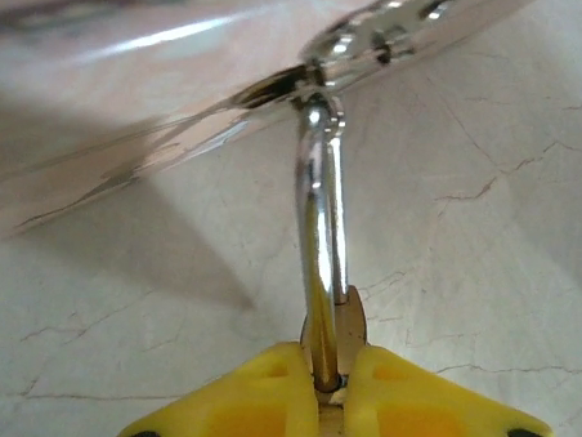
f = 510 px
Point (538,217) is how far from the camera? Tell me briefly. 0.173 m from the camera.
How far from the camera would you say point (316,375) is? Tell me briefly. Maybe 0.082 m.
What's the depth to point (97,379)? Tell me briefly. 0.107 m or so.
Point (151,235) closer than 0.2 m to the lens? yes
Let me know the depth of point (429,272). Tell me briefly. Roughly 0.148 m from the viewpoint.
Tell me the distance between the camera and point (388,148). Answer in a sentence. I'd estimate 0.148 m.
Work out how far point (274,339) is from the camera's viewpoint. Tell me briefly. 0.124 m or so.
